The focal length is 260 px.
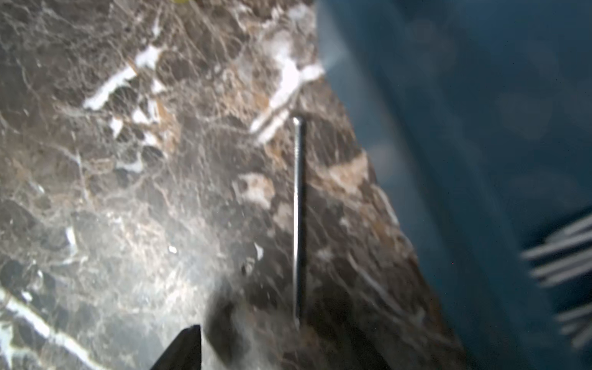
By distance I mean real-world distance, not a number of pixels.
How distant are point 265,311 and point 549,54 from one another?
129 mm

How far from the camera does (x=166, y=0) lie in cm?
9.9

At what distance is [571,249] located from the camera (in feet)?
0.319

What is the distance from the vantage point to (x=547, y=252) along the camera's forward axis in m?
0.098

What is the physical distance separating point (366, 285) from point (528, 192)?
0.202 feet

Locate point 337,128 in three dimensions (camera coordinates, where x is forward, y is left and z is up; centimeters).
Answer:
(10.0, -1.5, 2.0)

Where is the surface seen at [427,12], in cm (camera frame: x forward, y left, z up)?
(9.5, -4.4, 5.5)

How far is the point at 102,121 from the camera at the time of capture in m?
0.099

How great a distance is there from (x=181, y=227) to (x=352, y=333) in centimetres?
7.4

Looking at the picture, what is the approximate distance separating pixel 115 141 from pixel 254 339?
0.309 feet

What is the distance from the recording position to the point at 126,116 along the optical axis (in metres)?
0.099

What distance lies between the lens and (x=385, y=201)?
100 millimetres

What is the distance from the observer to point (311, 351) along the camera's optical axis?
0.328ft

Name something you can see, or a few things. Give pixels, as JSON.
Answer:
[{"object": "teal wall", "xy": [399, 153]}]

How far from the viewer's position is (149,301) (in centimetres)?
10.0
